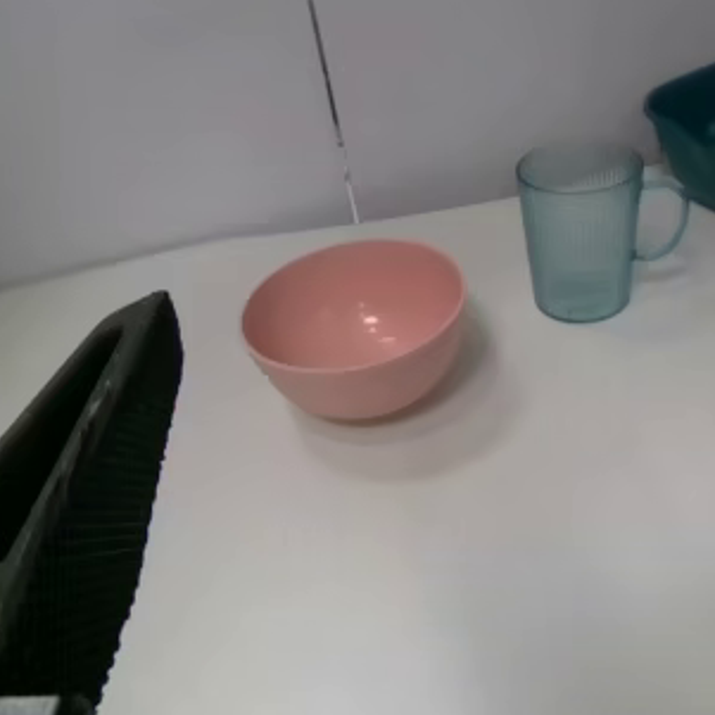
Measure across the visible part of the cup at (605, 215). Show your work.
Physical size ≈ 11.8 cm
Opposite edges: (596, 144), (618, 309)
Size in the image = √((618 − 596)² + (309 − 144)²) = 166 px
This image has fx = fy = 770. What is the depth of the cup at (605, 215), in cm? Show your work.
Depth = focal length × physical size / size in the image = 770 × 11.8 / 166 = 54.7 cm
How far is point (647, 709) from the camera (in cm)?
33.2
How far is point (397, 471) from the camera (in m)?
0.47
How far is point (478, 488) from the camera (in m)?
0.45
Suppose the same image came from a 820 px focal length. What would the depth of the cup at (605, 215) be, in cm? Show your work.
Depth = focal length × physical size / size in the image = 820 × 11.8 / 166 = 58.3 cm
